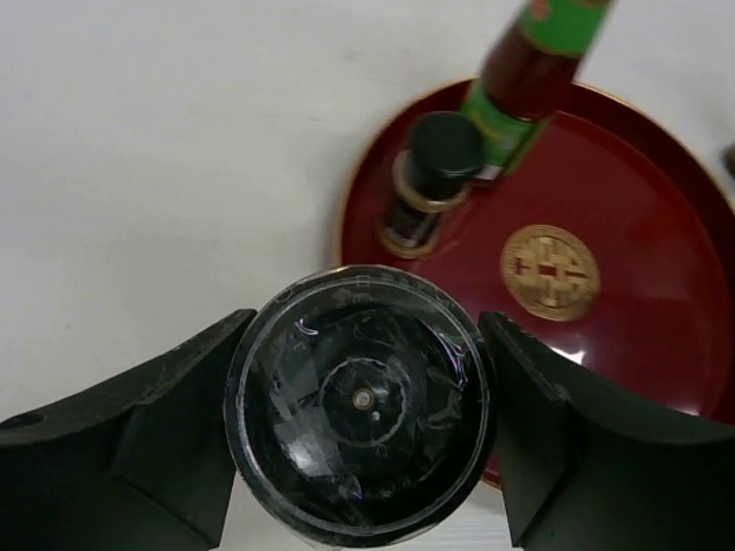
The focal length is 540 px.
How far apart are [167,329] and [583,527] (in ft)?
0.93

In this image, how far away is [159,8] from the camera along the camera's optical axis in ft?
1.29

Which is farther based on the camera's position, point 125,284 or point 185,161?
point 185,161

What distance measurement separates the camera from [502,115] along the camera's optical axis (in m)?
0.30

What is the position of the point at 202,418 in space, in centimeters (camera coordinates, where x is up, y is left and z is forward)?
(-2.8, 3.2, 10.7)

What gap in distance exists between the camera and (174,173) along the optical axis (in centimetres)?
35.1

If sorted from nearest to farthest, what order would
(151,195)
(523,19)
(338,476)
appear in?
(338,476)
(523,19)
(151,195)

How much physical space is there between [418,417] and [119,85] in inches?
13.60

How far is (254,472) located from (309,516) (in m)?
0.01

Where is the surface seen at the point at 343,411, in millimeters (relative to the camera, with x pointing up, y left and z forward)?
(-31, 5, 122)

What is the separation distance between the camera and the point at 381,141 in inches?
14.22

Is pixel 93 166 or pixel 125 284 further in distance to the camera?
pixel 93 166

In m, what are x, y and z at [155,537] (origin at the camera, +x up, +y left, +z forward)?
(-0.042, 0.034, 0.087)

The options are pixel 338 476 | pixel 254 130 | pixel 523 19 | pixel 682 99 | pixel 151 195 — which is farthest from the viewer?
pixel 682 99

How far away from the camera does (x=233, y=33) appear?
396 millimetres

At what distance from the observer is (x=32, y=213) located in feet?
1.07

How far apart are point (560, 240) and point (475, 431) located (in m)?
0.28

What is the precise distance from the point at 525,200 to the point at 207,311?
230 millimetres

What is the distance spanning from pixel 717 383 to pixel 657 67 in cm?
27.6

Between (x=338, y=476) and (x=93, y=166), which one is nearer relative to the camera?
(x=338, y=476)

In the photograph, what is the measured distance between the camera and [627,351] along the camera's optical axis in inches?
13.88

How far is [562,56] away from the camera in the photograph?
261 millimetres

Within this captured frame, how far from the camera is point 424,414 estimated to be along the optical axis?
0.12m
